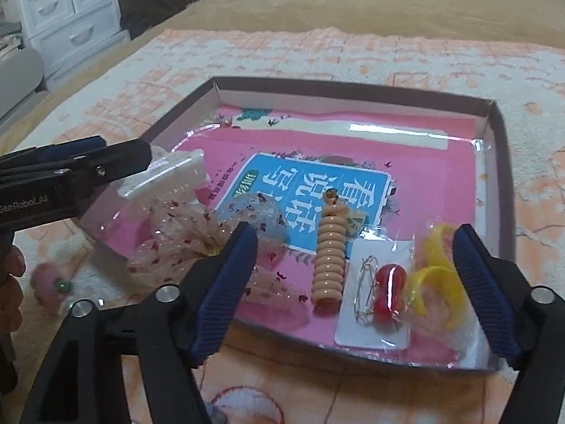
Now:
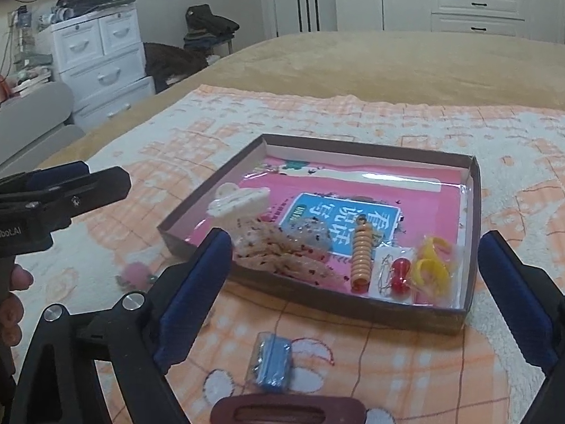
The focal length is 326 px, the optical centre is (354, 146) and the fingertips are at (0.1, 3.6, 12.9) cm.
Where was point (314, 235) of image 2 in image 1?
[259, 223]
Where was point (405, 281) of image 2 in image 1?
[396, 305]
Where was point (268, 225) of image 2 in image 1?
[189, 209]
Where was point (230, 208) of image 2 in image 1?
[147, 184]
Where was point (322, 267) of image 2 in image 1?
[266, 279]
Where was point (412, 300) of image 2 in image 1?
[407, 338]
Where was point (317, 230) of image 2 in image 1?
[264, 215]
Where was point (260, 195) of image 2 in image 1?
[190, 162]
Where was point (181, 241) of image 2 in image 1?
[92, 233]
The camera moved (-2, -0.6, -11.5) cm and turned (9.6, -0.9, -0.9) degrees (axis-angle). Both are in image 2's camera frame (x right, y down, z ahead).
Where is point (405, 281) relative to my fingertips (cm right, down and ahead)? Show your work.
Match in image 1: (396, 305)
Lens distortion: significant, but it mostly cancels in the depth
Corrected for the turn = (396, 305) rotated by (-9.6, 0.9, 0.9) degrees = (403, 381)
Disparity in y = 381 − 281 = 100 px
Pixels from centre = 381 − 146 = 235 px
Depth = (focal length × move down − pixels from centre × move ahead) ÷ disparity = (326 × (-0.6) − 235 × (-11.5)) ÷ 100 = (-195.6 − (-2702.5)) ÷ 100 = 2506.9 ÷ 100 = 25.1 cm
Right of the camera ≈ 4.2 cm
Down from the camera ≈ 11.1 cm
From the fingertips = (right, down, depth) − fingertips = (4.2, 11.1, 25.1) − (0.1, 3.6, 12.9) = (4.1, 7.5, 12.2) cm
Between the fingers? no
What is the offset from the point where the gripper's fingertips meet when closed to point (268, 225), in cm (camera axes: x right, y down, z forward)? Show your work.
Match in image 1: (189, 209)
Lens distortion: too large to triangulate
Depth ≈ 28.8 cm
Right of the camera ≈ -8.0 cm
Down from the camera ≈ 7.3 cm
From the fingertips = (right, down, depth) − fingertips = (-8.0, 7.3, 28.8) − (0.1, 3.6, 12.9) = (-8.1, 3.7, 15.9) cm
Between the fingers? no
